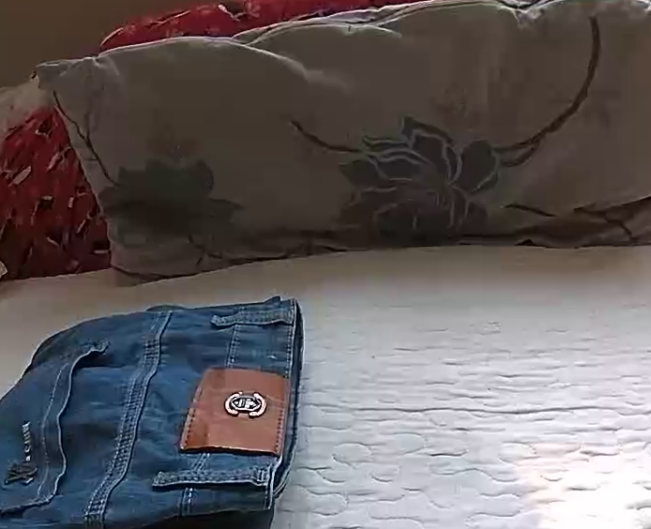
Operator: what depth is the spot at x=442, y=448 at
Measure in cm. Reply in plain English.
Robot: I'd estimate 31.9 centimetres.
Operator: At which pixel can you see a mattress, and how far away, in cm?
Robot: x=556, y=442, 31.2 centimetres
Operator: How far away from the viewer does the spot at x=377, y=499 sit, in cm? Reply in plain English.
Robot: I'd estimate 29.0 centimetres.
